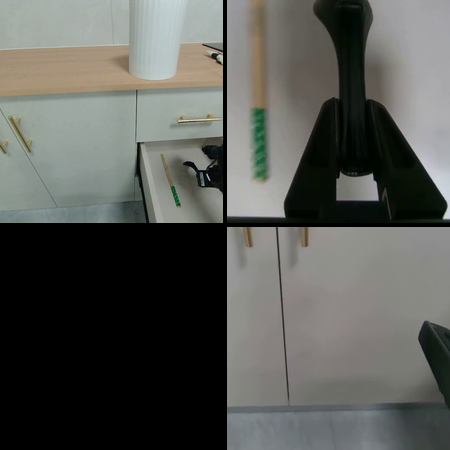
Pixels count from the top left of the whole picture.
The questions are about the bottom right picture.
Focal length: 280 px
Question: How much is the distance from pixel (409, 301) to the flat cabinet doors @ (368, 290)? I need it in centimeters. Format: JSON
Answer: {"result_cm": 8.7}

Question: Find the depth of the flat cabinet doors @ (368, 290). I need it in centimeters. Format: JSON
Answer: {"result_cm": 51.1}

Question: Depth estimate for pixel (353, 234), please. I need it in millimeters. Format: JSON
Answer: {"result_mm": 433}

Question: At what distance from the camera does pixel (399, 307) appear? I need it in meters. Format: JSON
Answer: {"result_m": 0.550}

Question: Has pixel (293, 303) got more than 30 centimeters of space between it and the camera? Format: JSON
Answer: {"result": true}

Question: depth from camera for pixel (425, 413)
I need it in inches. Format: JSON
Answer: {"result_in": 35.6}

